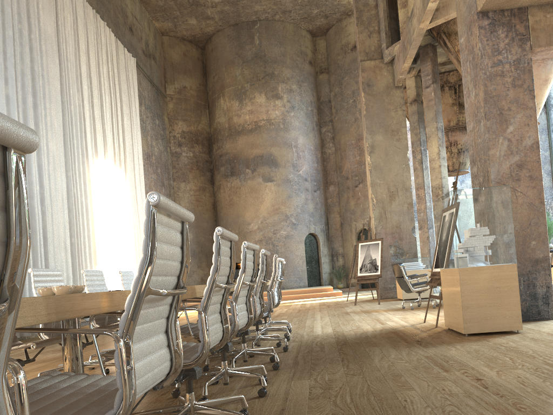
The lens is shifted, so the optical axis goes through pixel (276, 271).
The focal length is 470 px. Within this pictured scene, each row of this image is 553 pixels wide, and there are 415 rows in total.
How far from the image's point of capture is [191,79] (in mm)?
20959

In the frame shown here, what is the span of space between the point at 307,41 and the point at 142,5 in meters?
6.96

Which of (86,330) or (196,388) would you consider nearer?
(86,330)

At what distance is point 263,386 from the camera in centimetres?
309

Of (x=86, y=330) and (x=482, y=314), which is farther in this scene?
(x=482, y=314)

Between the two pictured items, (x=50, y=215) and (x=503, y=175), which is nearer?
(x=503, y=175)

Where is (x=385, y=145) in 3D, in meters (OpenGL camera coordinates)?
(2.95, 3.42, -12.82)

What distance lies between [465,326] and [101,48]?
13062 mm

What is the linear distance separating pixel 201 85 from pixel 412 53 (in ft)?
42.0

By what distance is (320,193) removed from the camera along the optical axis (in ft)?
67.9

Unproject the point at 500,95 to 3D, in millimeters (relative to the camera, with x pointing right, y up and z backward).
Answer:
(2764, 2171, -5845)

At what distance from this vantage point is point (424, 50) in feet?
39.3

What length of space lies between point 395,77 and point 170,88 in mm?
11161

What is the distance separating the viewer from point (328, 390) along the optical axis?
3119mm

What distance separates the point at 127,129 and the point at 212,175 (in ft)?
22.5

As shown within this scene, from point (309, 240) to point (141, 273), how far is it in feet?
62.7

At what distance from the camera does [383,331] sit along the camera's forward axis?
596 cm

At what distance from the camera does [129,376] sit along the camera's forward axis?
1247mm

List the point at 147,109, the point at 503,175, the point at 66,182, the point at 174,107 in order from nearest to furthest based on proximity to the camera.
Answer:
1. the point at 503,175
2. the point at 66,182
3. the point at 147,109
4. the point at 174,107

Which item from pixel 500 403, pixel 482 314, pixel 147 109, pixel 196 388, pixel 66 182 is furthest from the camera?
pixel 147 109

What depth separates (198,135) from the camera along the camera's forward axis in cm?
2099

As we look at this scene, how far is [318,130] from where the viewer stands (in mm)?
21012

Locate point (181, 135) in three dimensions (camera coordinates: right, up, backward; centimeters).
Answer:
(-408, 585, -2045)
